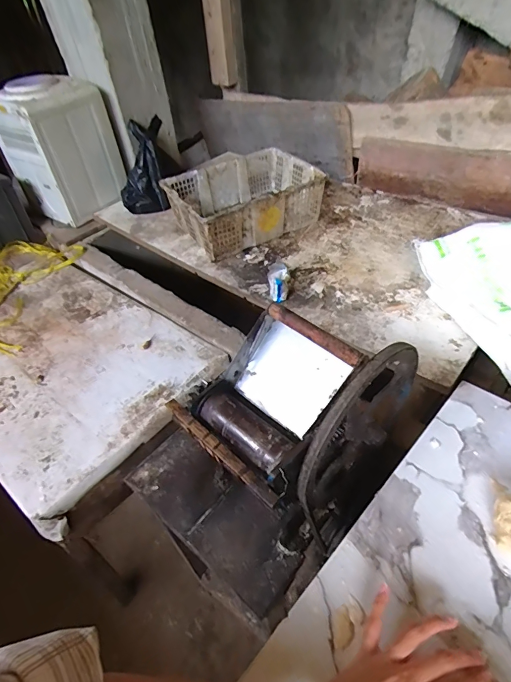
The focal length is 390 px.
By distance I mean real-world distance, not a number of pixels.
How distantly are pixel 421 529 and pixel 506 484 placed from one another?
0.122 m

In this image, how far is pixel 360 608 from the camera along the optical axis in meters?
0.406

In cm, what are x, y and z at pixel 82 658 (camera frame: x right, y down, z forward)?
(-13.0, 23.8, 29.6)

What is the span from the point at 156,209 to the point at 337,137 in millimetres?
764

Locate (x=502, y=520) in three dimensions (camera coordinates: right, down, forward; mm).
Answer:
(268, 194, 427)

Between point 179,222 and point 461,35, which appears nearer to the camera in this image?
point 179,222

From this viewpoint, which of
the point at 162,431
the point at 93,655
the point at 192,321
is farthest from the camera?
the point at 192,321

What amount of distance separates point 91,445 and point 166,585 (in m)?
0.629

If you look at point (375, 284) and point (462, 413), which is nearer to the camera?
point (462, 413)

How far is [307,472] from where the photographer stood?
0.463 meters

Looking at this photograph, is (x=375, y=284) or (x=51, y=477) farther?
(x=375, y=284)

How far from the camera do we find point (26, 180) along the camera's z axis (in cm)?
161.0

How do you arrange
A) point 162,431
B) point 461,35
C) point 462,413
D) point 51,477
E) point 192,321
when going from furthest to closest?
point 461,35
point 192,321
point 162,431
point 51,477
point 462,413

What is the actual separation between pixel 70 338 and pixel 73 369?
0.449ft

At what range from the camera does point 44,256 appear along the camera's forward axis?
146.0cm

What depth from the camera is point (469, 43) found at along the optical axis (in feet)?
7.143

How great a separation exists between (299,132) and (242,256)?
71.5 centimetres

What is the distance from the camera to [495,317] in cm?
89.2

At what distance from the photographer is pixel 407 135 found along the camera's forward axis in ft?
4.575

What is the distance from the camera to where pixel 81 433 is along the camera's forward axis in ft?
2.907

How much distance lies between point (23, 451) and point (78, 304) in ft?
1.709

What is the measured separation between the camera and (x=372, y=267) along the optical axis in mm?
1189

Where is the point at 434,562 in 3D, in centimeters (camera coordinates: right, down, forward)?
(19.3, 23.8, 42.5)
